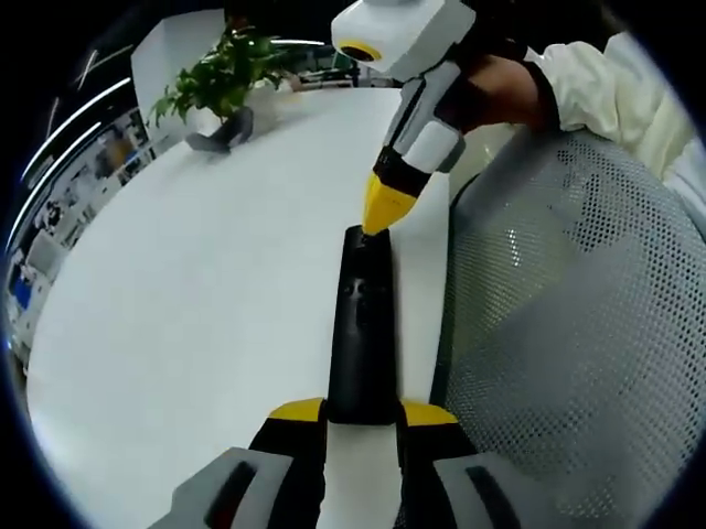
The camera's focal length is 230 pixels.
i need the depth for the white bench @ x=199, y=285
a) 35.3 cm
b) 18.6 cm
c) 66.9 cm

b

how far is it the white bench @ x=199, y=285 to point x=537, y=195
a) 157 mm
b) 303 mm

b

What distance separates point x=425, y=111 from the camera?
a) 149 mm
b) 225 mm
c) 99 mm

c

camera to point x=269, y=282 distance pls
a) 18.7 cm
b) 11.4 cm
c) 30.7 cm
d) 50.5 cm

a

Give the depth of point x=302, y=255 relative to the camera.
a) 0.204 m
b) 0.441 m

a

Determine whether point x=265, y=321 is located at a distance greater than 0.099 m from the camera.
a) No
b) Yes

b

